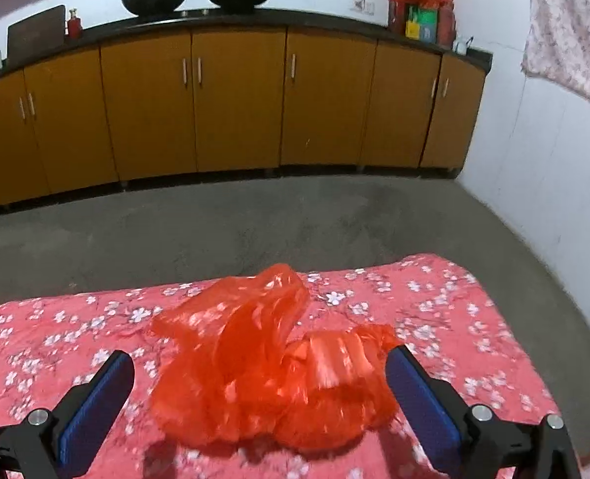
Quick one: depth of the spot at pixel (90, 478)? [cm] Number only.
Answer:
8.7
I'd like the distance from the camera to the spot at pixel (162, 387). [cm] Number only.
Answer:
10.2
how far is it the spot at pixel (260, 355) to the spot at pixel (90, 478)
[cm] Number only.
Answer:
11.4
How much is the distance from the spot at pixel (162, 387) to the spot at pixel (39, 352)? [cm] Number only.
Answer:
11.9
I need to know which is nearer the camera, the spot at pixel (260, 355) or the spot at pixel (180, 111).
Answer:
spot at pixel (260, 355)
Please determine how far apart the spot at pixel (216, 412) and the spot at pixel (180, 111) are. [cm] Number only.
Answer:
126.8
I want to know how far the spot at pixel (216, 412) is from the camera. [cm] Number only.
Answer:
9.5
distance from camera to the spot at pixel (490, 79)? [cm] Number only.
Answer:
128.0
